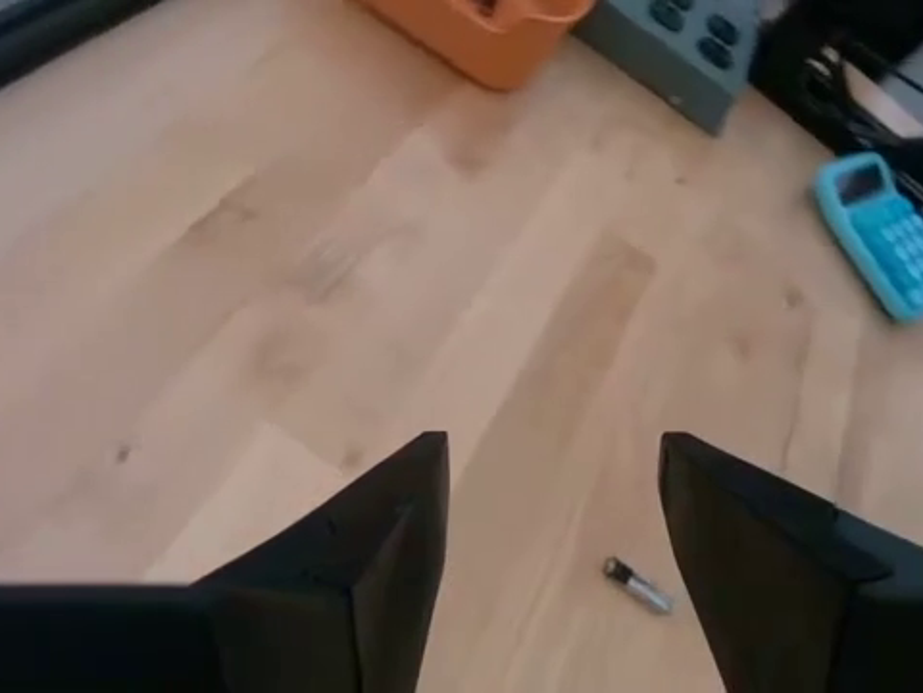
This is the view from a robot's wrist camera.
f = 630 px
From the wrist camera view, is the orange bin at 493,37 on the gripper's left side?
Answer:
yep
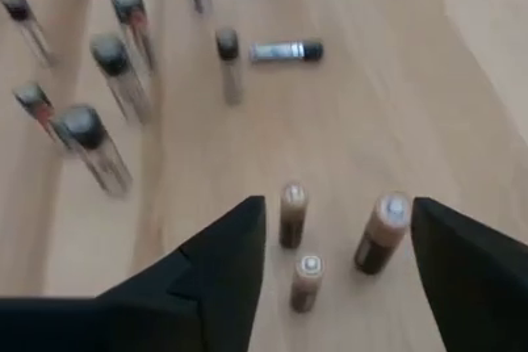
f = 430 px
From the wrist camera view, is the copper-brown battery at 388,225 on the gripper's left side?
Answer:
nope
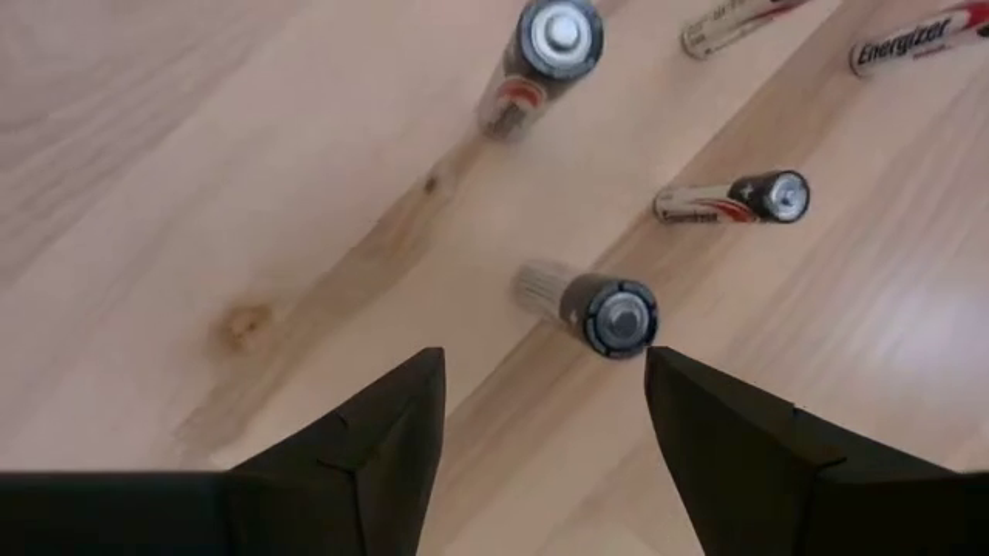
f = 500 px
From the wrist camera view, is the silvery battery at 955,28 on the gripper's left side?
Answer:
nope
